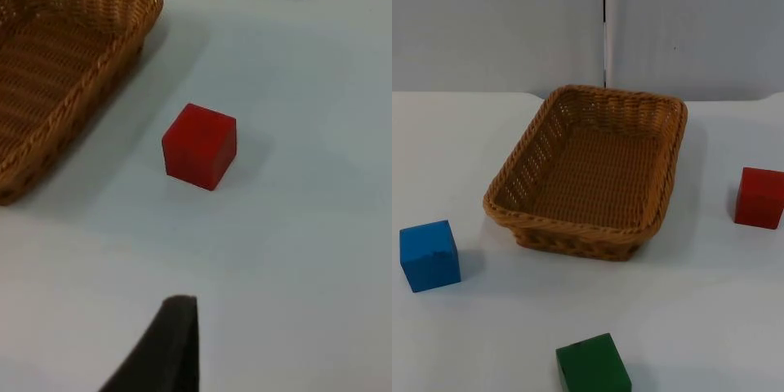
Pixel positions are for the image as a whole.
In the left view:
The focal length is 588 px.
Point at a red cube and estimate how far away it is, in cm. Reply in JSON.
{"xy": [198, 145], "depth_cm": 49.6}
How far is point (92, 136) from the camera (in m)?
0.57
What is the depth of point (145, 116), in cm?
58.5
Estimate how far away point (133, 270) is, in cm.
47.9
